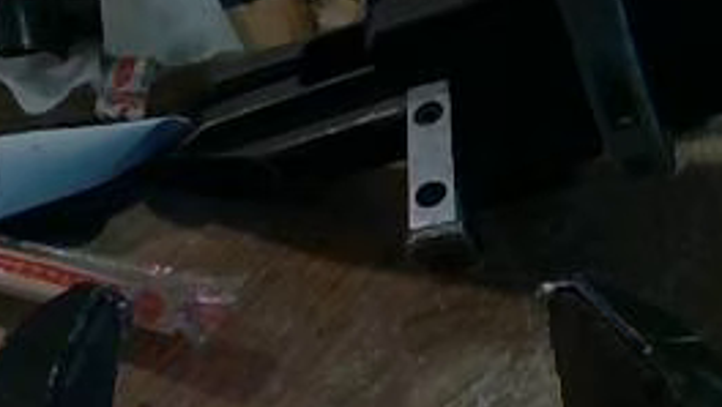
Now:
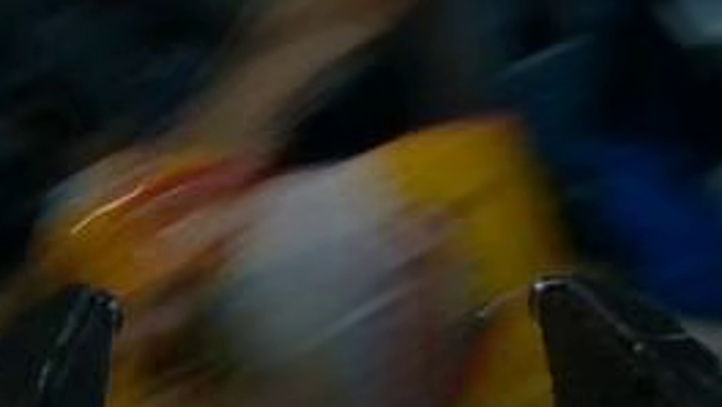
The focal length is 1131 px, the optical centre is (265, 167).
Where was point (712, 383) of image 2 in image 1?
on the gripper
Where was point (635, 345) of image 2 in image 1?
on the gripper
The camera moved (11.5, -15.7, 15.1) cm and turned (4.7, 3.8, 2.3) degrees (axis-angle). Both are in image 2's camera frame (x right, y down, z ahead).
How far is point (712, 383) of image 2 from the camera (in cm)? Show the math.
In image 1: it moves with the camera, so can't triangulate
Depth by eye ≈ 8.7 cm
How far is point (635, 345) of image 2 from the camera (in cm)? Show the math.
In image 1: it moves with the camera, so can't triangulate
Depth by eye ≈ 9.3 cm
